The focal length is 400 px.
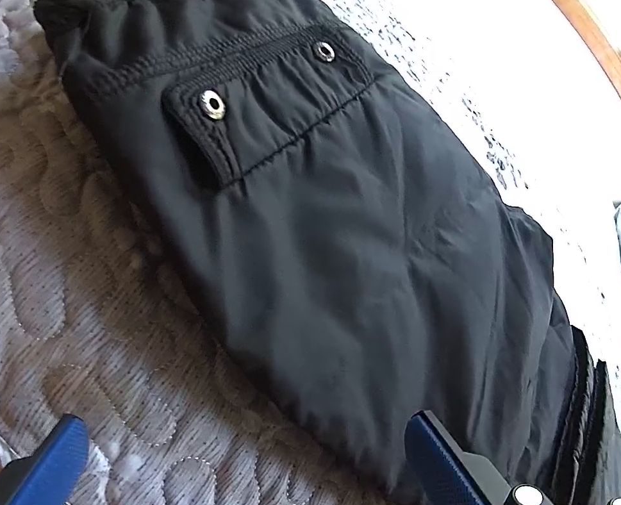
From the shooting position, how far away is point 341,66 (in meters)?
0.193

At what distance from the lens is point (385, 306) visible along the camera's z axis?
0.573ft

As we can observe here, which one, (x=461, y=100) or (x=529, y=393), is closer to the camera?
(x=529, y=393)

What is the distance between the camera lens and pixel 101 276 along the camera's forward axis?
0.134 meters

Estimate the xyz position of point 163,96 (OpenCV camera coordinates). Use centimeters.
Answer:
(-4.9, -5.6, 12.4)

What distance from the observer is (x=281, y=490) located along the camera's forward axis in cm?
14.1

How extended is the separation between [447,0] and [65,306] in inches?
45.25

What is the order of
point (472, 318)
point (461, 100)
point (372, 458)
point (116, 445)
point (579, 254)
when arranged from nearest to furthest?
1. point (116, 445)
2. point (372, 458)
3. point (472, 318)
4. point (461, 100)
5. point (579, 254)

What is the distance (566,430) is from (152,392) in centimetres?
30.5

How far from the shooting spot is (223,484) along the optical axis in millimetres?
130

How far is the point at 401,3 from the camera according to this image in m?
0.556

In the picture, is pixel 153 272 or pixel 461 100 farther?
pixel 461 100

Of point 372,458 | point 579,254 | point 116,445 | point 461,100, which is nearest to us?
point 116,445

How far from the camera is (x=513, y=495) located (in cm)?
6.4

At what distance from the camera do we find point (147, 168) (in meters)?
0.116

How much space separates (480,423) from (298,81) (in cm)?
19.3

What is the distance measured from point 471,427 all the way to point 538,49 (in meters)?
1.906

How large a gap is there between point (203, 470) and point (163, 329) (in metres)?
0.057

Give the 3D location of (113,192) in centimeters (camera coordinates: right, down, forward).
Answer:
(-8.1, -2.7, 15.0)

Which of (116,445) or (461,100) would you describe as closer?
(116,445)

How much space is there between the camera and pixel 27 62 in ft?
0.481

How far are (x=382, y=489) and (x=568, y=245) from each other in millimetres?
620

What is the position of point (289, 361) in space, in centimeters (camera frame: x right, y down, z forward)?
(-0.7, 3.8, 13.4)
